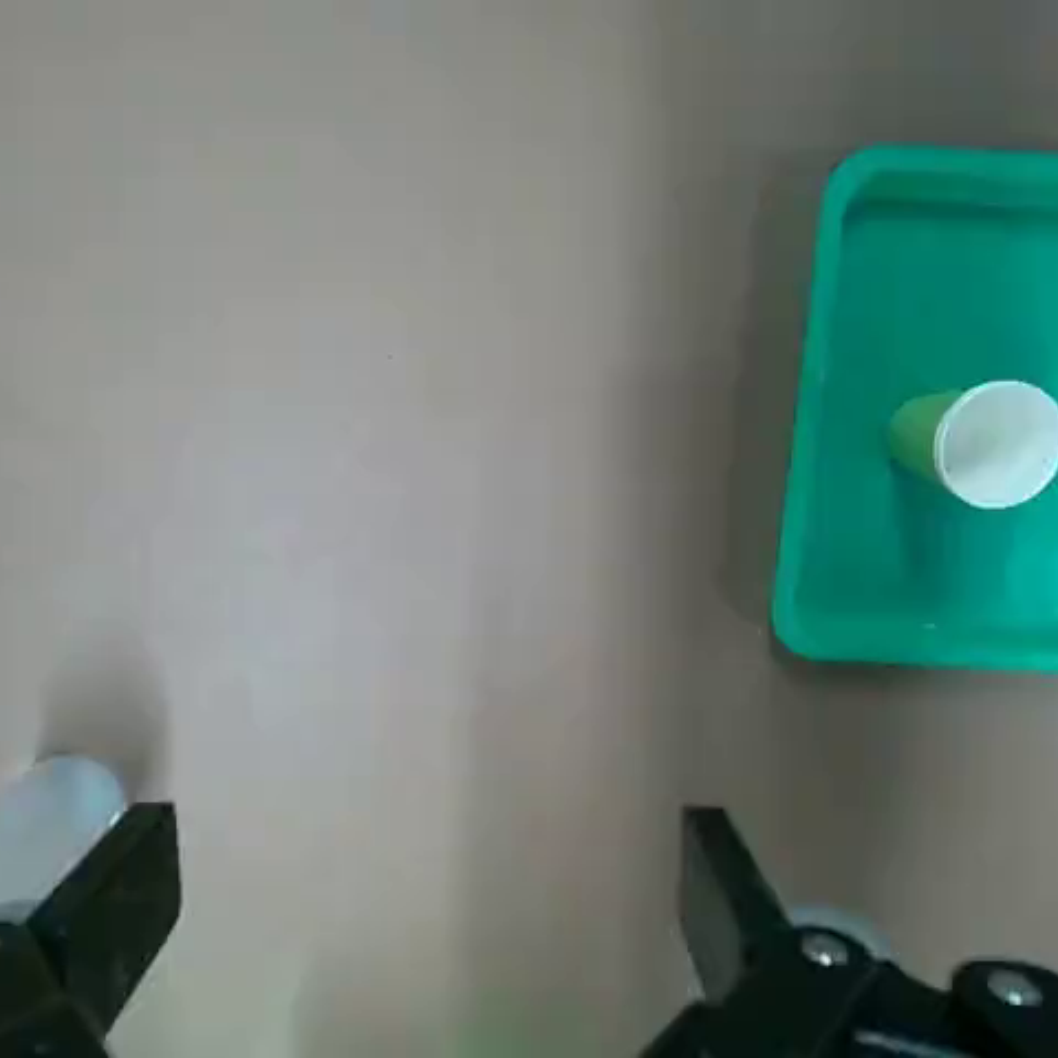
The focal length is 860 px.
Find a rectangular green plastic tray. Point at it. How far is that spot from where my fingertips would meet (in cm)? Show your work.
Where the fingertips would meet: at (434, 818), depth: about 15.6 cm
Rectangular green plastic tray: at (968, 265), depth: about 56.2 cm
Ahead = object depth - fingertip depth = 56.2 - 15.6 = 40.6 cm
Right of the fingertips: about 33.2 cm
Down from the fingertips: about -23.3 cm
Distance = sqrt(ahead^2 + right^2 + down^2) = sqrt(40.6^2 + 33.2^2 + (-23.3)^2) = 57.4 cm
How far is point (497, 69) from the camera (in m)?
0.545
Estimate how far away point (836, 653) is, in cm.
59.1
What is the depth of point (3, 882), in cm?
46.4
